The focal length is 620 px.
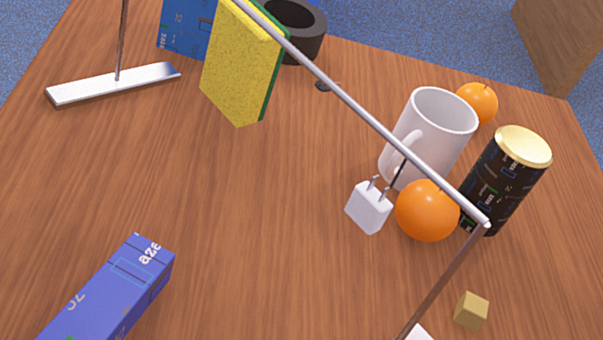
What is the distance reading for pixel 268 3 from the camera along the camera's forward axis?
34.78 inches

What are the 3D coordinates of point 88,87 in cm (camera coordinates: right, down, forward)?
(-23.9, -9.3, 69.2)

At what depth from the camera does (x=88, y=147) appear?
644 mm

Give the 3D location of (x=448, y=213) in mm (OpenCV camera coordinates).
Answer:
(154, 45, 648)

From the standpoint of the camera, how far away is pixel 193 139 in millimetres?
699

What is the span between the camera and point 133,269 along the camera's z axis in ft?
1.67

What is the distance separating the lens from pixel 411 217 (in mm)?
652

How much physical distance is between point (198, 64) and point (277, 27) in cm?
30.6

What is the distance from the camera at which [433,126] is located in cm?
67.1

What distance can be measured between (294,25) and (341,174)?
298 mm

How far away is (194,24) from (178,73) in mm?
69

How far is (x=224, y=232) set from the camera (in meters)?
0.61

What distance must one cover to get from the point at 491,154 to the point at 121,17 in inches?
16.59

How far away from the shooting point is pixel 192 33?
30.87 inches

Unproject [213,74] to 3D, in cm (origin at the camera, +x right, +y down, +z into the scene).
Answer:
(-8.1, -8.8, 56.7)

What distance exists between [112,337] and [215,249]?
0.487 ft

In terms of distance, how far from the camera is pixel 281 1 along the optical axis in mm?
896

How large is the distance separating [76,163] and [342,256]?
0.29 m
